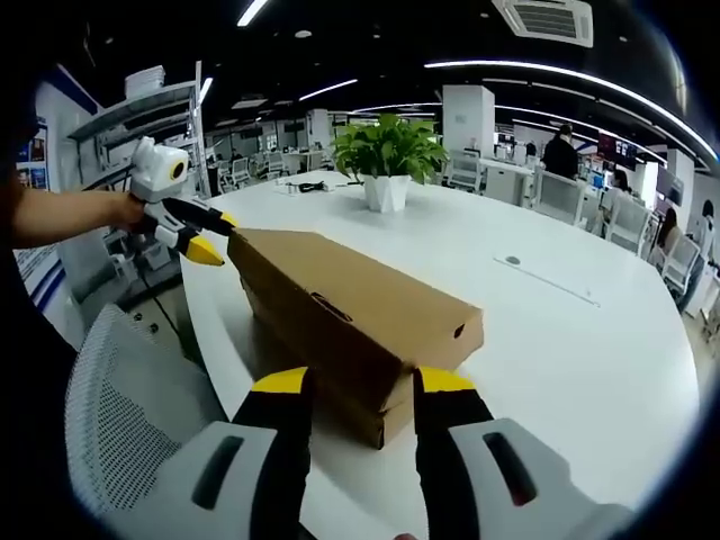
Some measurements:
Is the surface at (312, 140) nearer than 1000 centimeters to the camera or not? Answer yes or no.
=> Yes.
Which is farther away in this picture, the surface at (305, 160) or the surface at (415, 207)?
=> The surface at (305, 160).
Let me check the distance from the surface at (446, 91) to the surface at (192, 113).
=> 542 centimeters.
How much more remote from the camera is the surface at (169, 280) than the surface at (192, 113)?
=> 42 centimeters.
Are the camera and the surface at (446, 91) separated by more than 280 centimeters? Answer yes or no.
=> Yes.
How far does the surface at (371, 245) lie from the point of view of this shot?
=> 57 centimeters.
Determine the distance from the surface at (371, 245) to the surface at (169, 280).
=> 248 centimeters.
